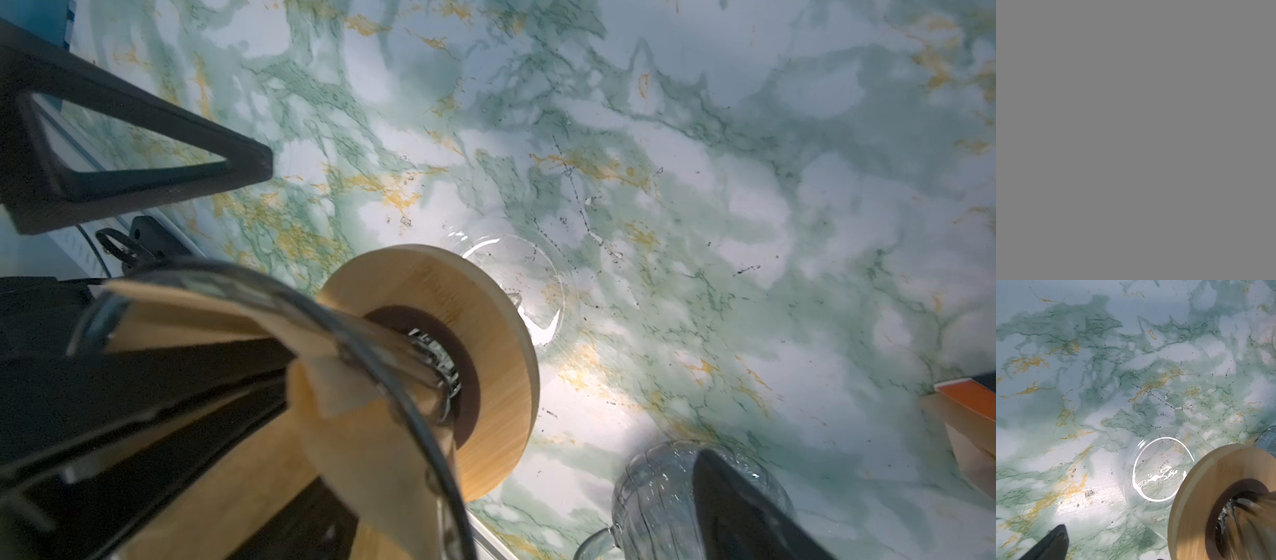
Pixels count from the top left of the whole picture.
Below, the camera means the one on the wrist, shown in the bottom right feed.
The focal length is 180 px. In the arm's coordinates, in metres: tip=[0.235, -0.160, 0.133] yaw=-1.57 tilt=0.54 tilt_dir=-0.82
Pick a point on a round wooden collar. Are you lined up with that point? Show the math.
Round wooden collar: pixel (1194, 517)
Spot straight below the gripper: (1109, 465)
Error right in the picture ≈ 0.028 m
Error up in the picture ≈ -0.001 m
Picture right, in the arm's axes = (cos(yaw), sin(yaw)) = (cos(-1.57), sin(-1.57)) = (0.001, -1.000)
Picture up, in the arm's axes = (-sin(yaw), cos(yaw)) = (1.000, 0.001)
Move = error right × picture right + error up × picture up = 0.028 × (0.001, -1.000) + (-0.001) × (1.000, 0.001) = (-0.001, -0.028) m
Goal = tip + move = (0.235, -0.160) + (-0.001, -0.028) = (0.234, -0.188) m
Length of the move = √((-0.001)² + (-0.028)²) = 0.028 m
Lined up (within 0.02 m)? 0.028 ≥ 0.02, so no
